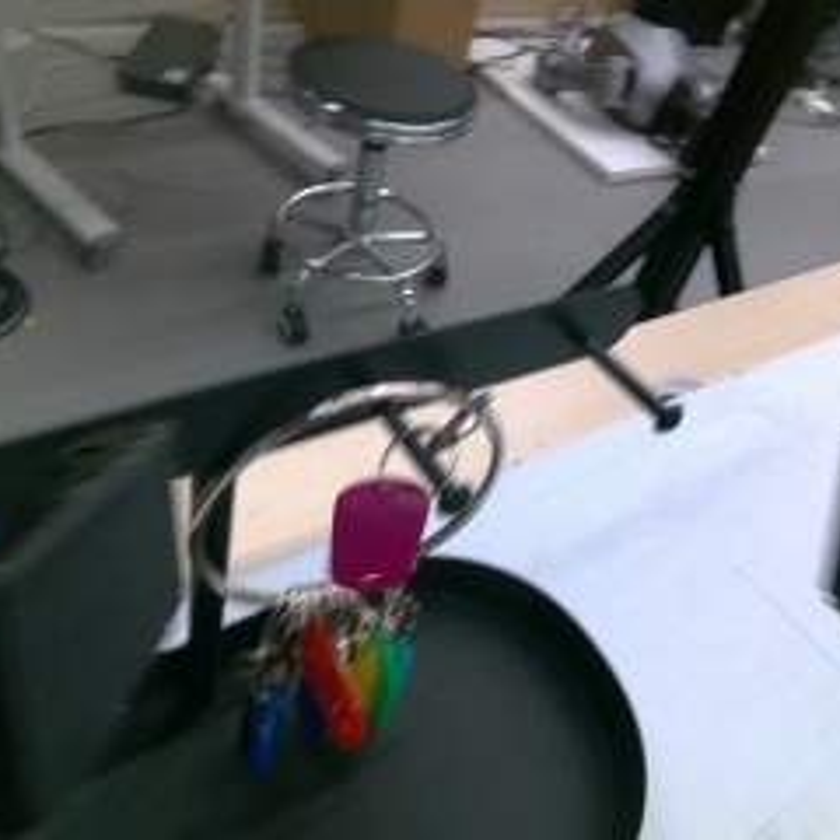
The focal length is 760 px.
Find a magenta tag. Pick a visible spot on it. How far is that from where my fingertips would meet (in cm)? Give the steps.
Where the fingertips would meet: at (495, 470), depth ≈ 11.4 cm
Magenta tag: at (383, 512), depth ≈ 16.7 cm
Forward = object depth - fingertip depth = 16.7 - 11.4 = 5.3 cm
Right of the fingertips ≈ -2.0 cm
Down from the fingertips ≈ 1.3 cm
Distance = sqrt(forward^2 + right^2 + down^2) = sqrt(5.3^2 + (-2.0)^2 + 1.3^2) = 5.8 cm
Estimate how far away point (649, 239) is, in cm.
150.9
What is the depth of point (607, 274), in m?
1.50
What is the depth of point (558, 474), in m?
0.43
